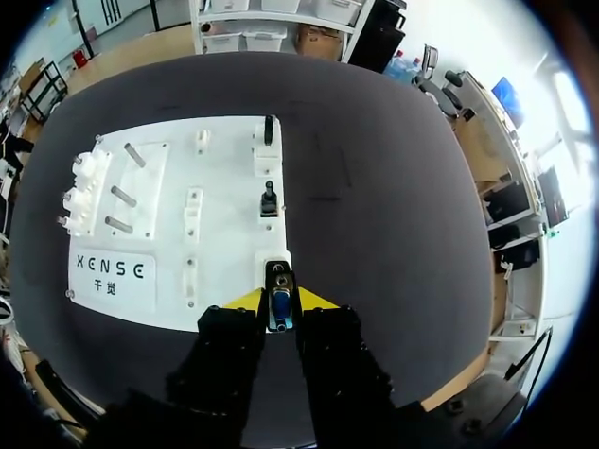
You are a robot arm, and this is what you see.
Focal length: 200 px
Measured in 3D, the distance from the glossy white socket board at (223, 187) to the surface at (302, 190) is 86 millimeters.
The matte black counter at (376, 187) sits 248 millimeters from the camera.
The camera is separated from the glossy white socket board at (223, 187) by 197 millimeters.
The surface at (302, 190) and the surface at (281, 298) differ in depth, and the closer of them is the surface at (281, 298).
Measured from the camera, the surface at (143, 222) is 163 millimeters away.
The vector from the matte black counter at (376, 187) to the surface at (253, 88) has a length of 237 millimeters.
